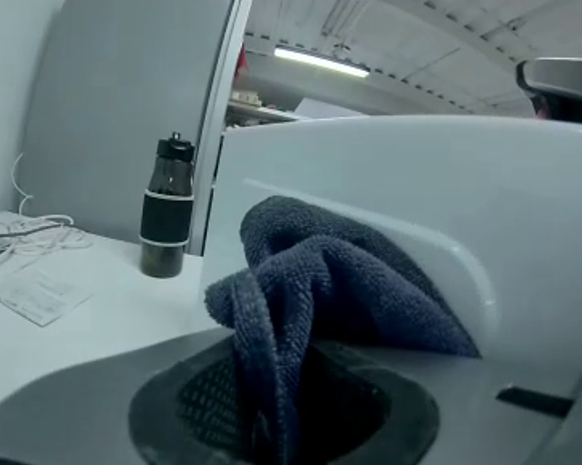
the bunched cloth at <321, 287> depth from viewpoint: 0.3 ft
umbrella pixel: Umbrella not visible
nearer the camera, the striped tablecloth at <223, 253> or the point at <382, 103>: Not in view
